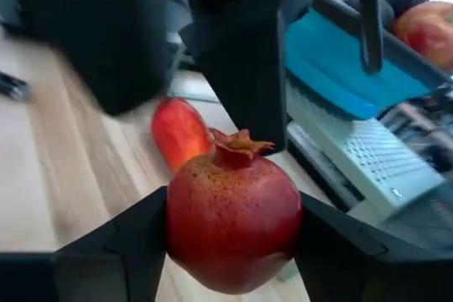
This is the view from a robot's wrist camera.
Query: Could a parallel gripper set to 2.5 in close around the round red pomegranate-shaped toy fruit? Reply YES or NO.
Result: YES
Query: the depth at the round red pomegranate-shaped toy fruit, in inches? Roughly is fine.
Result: approx. 3 in
